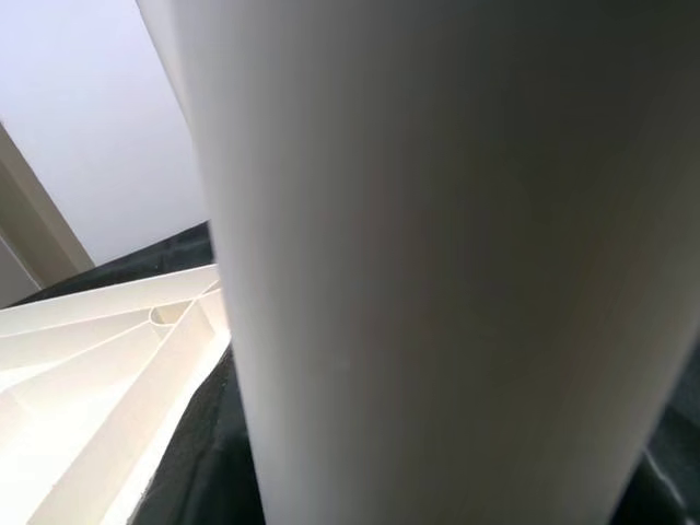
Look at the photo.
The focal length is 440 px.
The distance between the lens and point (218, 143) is 2 in.
